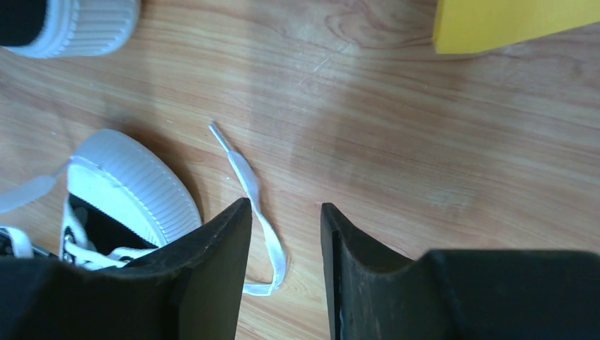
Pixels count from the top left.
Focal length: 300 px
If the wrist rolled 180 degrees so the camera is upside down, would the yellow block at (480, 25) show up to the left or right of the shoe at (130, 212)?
Left.
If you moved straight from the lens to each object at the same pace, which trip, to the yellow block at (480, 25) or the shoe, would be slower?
The shoe.
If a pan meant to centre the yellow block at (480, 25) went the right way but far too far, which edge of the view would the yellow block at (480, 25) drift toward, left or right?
Left.
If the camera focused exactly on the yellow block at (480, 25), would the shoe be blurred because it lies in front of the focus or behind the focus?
Behind the focus.
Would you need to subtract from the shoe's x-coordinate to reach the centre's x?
No.
